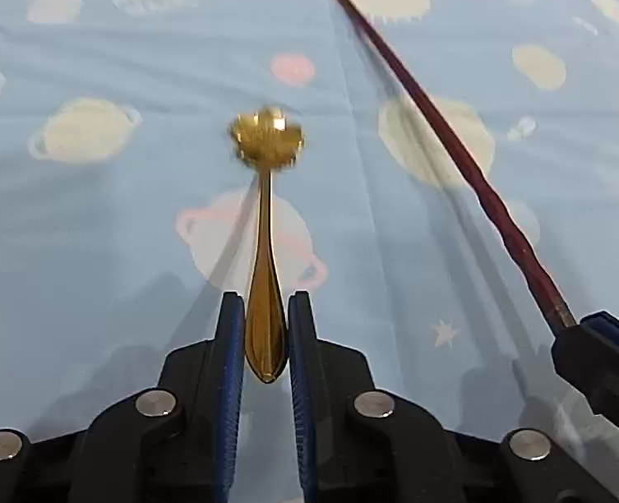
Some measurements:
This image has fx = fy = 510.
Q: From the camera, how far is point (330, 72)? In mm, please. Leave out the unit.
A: 217
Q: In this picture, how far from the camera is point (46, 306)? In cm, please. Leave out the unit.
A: 15
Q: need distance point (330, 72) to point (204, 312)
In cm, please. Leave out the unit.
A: 12
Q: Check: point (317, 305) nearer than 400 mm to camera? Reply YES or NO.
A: YES
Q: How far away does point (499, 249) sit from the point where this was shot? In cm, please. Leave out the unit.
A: 19
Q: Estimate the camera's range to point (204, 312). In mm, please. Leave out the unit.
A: 161
